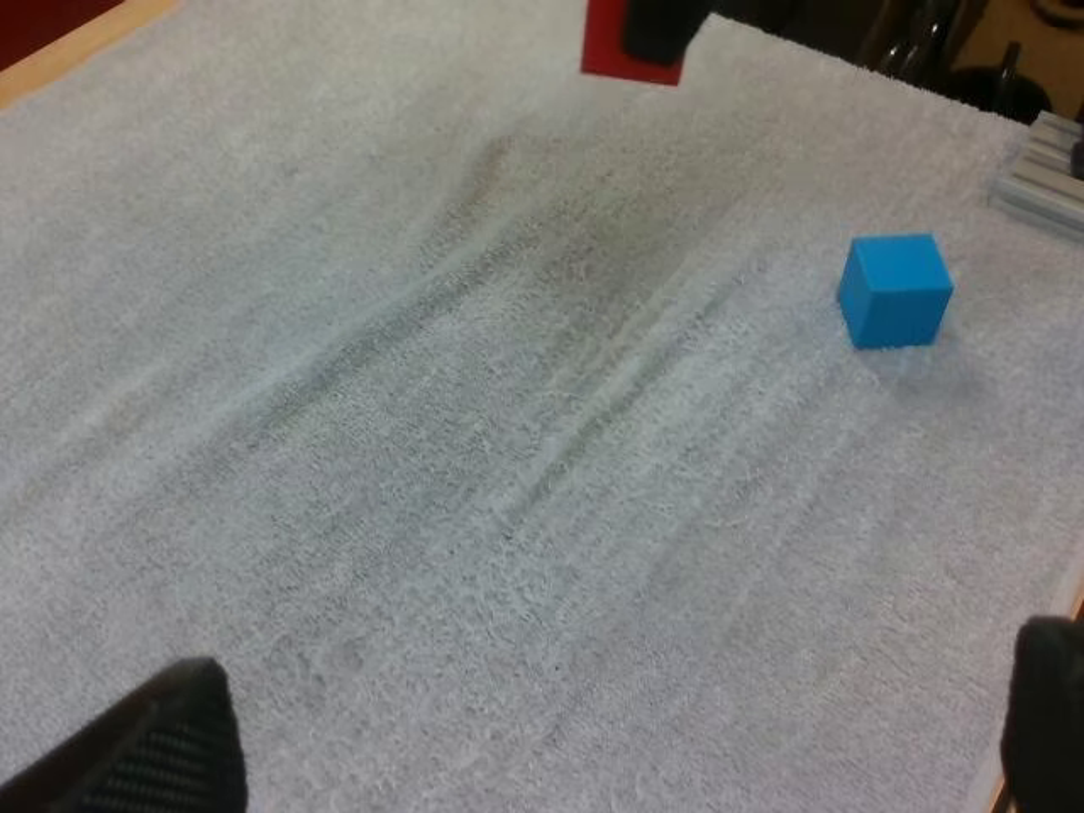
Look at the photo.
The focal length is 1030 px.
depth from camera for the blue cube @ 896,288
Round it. 47 centimetres.
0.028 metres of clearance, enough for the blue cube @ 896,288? No.
